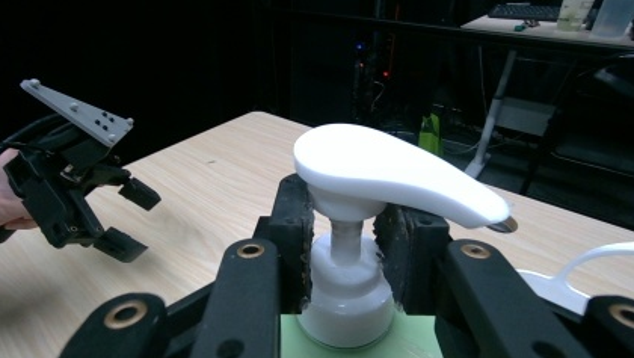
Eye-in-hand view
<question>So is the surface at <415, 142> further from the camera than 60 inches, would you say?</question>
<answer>yes</answer>
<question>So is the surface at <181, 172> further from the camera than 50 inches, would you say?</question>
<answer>no</answer>
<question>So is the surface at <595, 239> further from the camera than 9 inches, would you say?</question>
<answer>yes</answer>
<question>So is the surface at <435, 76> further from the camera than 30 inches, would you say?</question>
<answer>yes</answer>
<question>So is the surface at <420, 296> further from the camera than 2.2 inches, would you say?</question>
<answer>yes</answer>
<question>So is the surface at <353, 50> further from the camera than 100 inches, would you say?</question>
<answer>no</answer>
